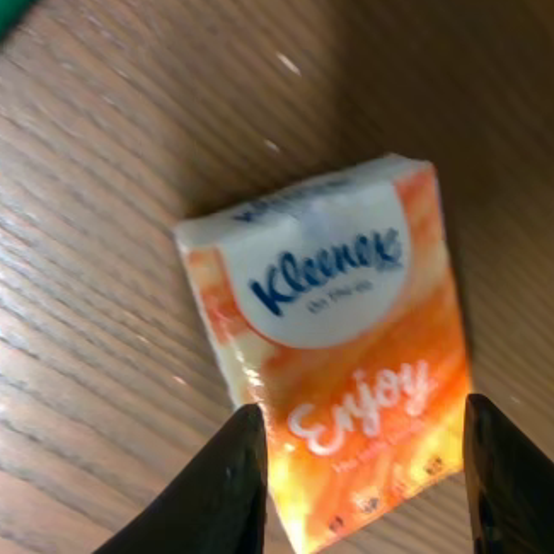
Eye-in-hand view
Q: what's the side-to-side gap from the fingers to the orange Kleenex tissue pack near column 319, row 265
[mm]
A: 6 mm to the left.
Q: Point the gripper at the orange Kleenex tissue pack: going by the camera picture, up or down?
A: Up.
